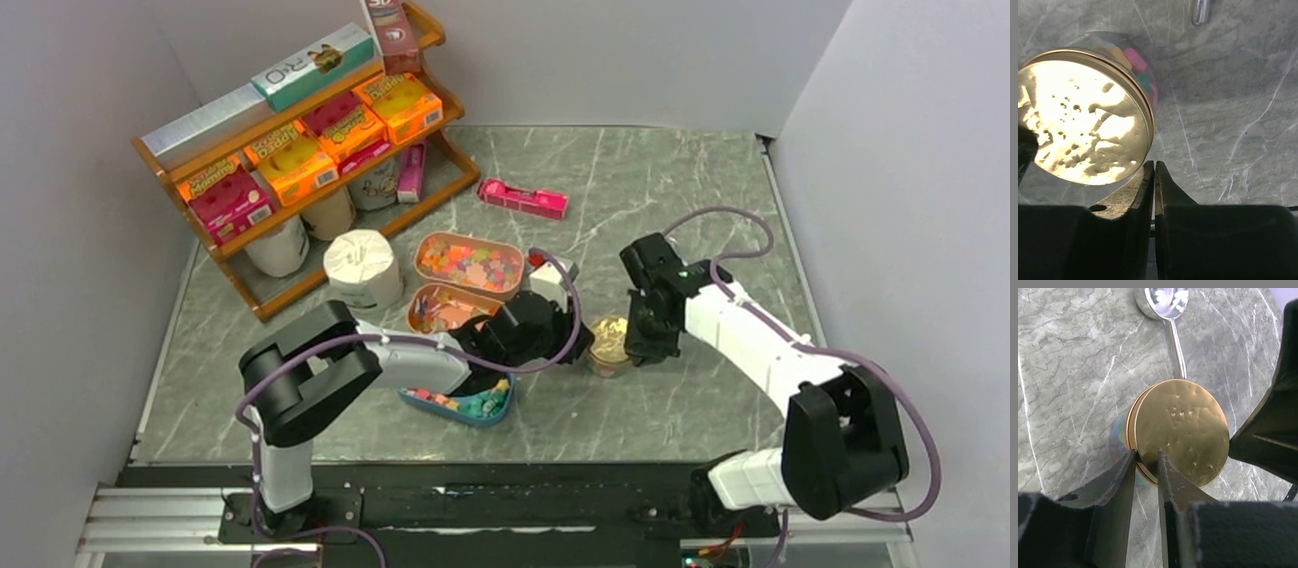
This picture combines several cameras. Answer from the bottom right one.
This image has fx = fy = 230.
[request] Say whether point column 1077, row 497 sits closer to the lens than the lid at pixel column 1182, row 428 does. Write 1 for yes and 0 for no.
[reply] 1
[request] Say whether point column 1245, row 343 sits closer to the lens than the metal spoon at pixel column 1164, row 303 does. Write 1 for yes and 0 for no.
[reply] 0
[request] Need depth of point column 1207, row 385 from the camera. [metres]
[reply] 0.280 m
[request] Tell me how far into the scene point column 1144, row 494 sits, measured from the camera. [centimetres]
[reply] 21.3 cm
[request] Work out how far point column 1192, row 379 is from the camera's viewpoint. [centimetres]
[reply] 27.0 cm
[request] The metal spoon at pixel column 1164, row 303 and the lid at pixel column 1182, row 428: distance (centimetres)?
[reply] 16.2 cm
